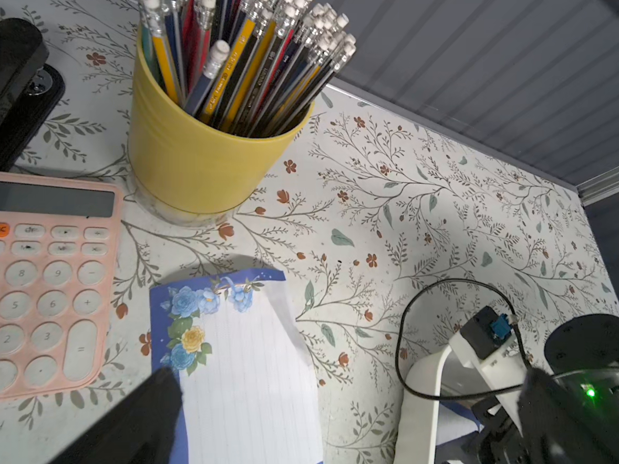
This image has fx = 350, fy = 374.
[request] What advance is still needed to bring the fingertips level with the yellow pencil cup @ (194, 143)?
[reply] Approx. 13.4 cm.
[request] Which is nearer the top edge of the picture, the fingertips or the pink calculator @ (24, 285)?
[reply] The pink calculator @ (24, 285).
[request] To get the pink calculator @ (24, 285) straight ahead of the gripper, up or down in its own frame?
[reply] Down.
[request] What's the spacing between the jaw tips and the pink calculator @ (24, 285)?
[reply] Approx. 25.8 cm.
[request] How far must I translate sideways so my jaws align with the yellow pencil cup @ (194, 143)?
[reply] Left 9.0 cm.
